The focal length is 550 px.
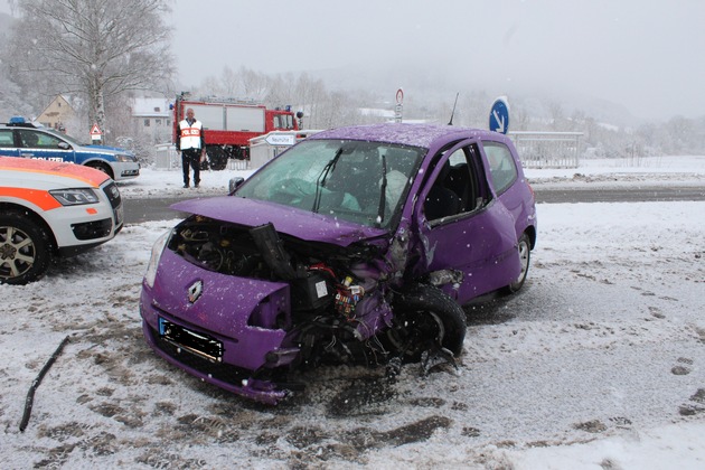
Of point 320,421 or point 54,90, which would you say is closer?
point 320,421

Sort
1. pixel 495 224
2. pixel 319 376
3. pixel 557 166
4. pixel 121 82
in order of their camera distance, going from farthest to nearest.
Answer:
pixel 121 82, pixel 557 166, pixel 495 224, pixel 319 376

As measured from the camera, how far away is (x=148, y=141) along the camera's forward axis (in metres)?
49.7

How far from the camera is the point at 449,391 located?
3594mm

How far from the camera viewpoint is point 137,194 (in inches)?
551

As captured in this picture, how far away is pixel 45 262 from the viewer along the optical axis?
5164 mm

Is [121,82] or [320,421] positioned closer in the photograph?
[320,421]

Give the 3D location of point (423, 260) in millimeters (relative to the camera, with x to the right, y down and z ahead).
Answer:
(492, 174, 3840)

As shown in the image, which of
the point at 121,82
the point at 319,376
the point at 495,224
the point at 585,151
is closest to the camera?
the point at 319,376

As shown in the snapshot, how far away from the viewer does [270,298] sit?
3148 mm

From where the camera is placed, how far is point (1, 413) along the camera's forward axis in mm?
3061

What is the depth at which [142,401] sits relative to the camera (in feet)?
10.7

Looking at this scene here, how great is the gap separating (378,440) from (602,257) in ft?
18.0

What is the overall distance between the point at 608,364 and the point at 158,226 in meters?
6.61

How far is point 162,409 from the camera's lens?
320 centimetres

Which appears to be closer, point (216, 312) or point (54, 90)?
point (216, 312)

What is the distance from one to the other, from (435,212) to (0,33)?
7939 cm

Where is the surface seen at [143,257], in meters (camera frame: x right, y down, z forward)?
(-2.45, 0.27, 6.50)

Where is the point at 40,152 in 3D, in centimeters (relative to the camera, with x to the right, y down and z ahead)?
(-734, -194, 1306)

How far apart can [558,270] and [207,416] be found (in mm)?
4932

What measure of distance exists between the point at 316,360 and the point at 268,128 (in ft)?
92.5

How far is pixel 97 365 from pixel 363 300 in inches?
72.7

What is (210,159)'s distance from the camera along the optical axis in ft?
93.0
